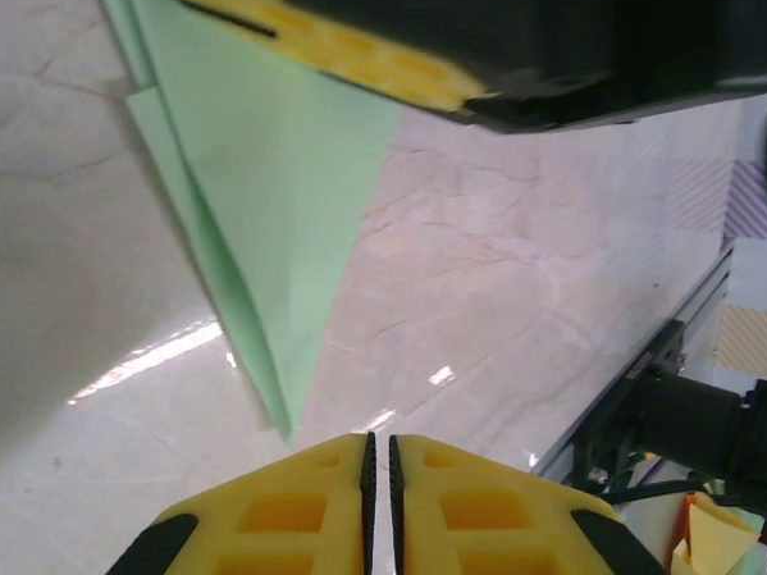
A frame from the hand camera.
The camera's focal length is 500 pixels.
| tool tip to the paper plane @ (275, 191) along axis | 5.5 centimetres. |
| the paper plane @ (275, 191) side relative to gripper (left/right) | Left. |
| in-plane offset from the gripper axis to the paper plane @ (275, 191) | Left by 2.7 centimetres; up by 3.4 centimetres. |
